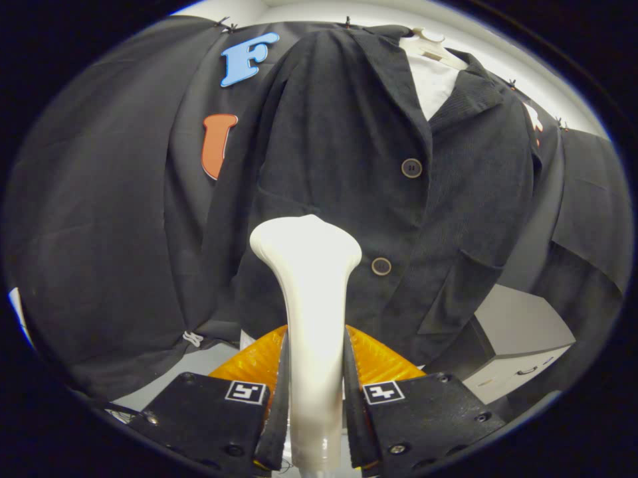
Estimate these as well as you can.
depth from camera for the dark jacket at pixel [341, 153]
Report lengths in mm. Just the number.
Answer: 200
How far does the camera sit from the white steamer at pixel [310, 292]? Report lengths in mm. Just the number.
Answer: 128
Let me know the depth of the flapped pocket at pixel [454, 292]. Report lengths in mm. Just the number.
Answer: 235
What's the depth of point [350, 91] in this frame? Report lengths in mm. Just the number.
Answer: 176
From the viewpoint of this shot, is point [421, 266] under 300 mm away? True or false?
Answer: True.
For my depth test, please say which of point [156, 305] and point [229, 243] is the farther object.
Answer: point [156, 305]
